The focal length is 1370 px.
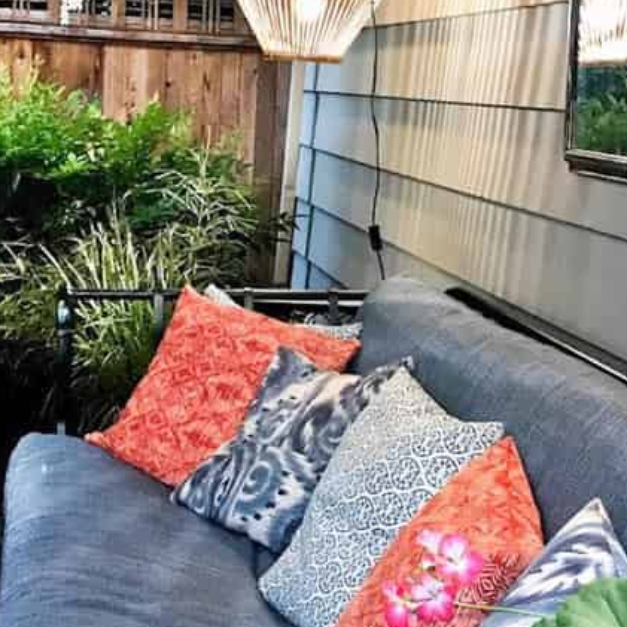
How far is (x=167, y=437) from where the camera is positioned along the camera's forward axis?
8.52 feet

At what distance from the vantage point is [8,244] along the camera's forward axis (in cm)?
398

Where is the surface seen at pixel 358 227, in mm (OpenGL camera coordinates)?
(126, 245, -3854)

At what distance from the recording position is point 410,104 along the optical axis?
11.1ft

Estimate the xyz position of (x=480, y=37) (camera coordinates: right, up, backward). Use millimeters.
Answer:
(347, 573, -2820)

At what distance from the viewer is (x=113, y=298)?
312cm

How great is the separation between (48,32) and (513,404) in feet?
13.6

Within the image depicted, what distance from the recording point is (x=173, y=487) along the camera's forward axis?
2.52 metres

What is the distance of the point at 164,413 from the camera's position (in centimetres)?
264

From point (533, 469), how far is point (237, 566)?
605 mm

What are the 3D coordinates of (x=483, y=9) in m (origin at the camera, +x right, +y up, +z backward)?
(0.35, 0.63, -2.81)

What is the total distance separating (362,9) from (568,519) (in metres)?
1.63

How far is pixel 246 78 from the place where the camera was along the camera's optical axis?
571cm

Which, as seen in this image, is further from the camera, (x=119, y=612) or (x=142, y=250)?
(x=142, y=250)

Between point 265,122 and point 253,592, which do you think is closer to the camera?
point 253,592

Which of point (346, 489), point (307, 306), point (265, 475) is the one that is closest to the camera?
point (346, 489)

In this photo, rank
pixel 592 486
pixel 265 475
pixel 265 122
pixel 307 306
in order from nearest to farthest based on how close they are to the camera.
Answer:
pixel 592 486, pixel 265 475, pixel 307 306, pixel 265 122

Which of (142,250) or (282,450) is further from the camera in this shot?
(142,250)

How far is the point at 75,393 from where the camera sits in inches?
139

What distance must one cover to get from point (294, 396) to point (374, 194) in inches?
55.7

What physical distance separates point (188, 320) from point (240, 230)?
1.36 metres

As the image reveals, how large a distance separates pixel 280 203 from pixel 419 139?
159 cm

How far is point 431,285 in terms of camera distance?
294 cm
